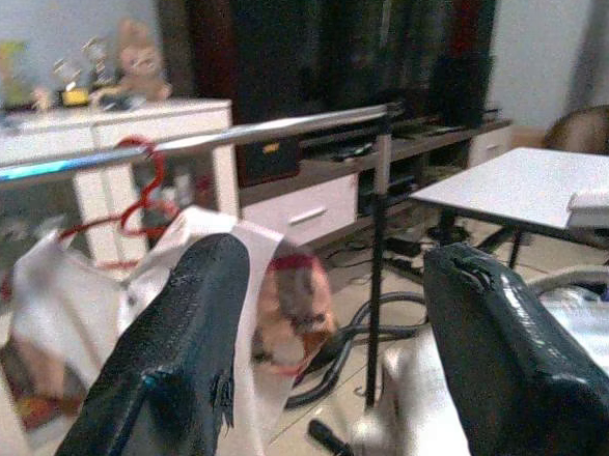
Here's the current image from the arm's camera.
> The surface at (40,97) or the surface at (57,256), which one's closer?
surface at (57,256)
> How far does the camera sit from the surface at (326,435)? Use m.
1.149
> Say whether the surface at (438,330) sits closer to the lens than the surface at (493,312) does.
Nope.
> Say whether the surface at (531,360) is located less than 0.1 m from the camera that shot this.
Yep.
